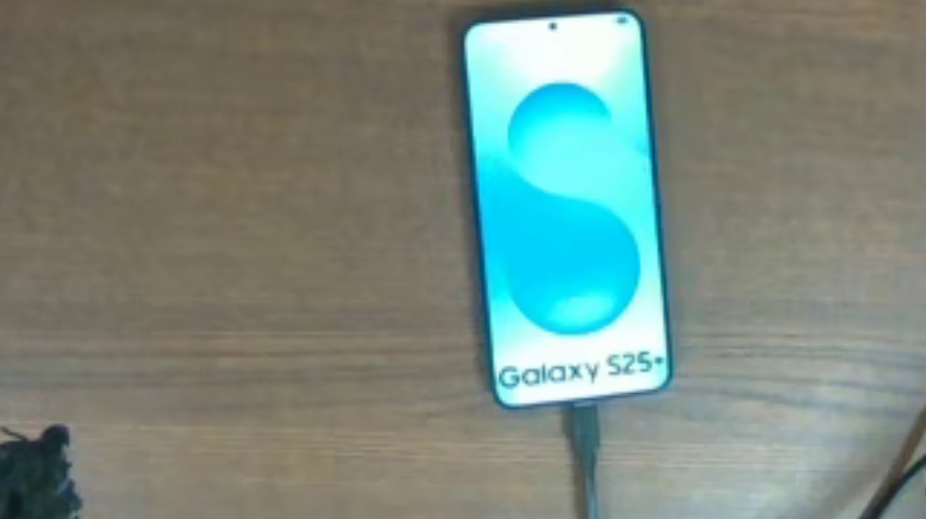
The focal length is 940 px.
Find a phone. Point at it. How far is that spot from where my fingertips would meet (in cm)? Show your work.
Where the fingertips would meet: pixel (511, 502), depth ≈ 9.5 cm
Phone: pixel (555, 67), depth ≈ 38.0 cm
Forward = object depth - fingertip depth = 38.0 - 9.5 = 28.5 cm
Right of the fingertips ≈ 1.5 cm
Down from the fingertips ≈ -7.6 cm
Total distance = sqrt(forward^2 + right^2 + down^2) = sqrt(28.5^2 + 1.5^2 + (-7.6)^2) = 29.5 cm
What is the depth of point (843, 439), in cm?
40.8
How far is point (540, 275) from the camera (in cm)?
38.2
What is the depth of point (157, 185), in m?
0.37
